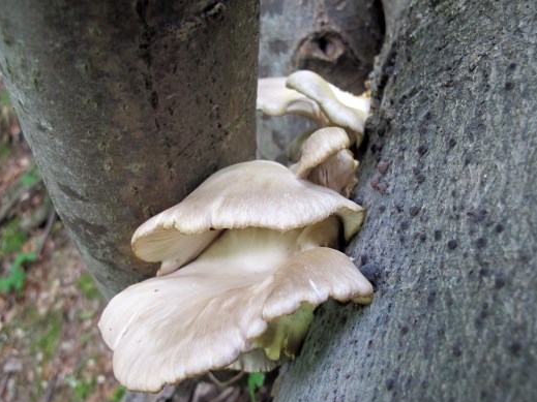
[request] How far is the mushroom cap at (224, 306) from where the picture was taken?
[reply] 290 millimetres
